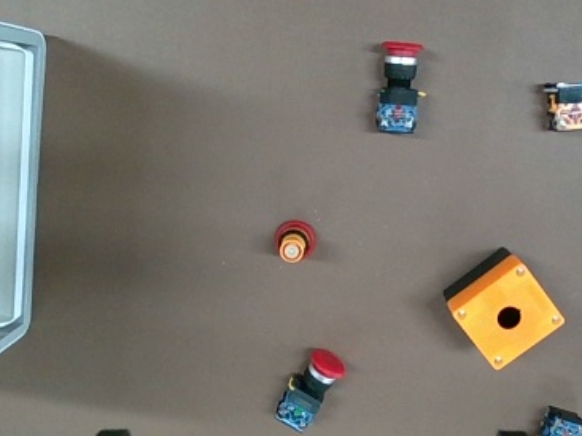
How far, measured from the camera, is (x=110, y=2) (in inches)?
22.54

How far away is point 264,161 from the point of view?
58.7cm

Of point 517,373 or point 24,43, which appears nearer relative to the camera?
point 24,43

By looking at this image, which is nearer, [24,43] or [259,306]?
[24,43]

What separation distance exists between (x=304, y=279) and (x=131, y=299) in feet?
0.562

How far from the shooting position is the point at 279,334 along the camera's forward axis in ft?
2.030

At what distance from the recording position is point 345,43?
561 millimetres

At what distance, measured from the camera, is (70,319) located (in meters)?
0.633

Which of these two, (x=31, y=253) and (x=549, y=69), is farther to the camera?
(x=31, y=253)

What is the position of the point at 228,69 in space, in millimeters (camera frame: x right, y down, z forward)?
(-55, -134, 574)

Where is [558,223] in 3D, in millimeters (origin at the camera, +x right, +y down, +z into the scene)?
(261, 5, 573)

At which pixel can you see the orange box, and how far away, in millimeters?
[503,311], 537 millimeters

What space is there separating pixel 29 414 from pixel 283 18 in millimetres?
471

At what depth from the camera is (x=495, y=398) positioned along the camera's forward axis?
2.012 feet

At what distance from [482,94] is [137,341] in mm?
412

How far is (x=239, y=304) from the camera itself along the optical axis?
0.616 metres

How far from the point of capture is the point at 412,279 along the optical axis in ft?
1.956

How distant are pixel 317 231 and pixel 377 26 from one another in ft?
0.646
